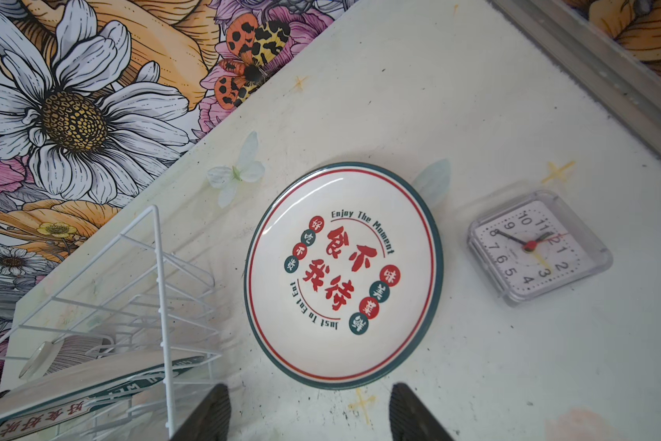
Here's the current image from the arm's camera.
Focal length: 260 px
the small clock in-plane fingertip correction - Right by 153 mm and up by 8 mm.
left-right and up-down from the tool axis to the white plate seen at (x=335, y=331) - Right by 27 mm and down by 88 mm.
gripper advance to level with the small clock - 92 mm.
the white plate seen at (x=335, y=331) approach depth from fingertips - 125 mm.
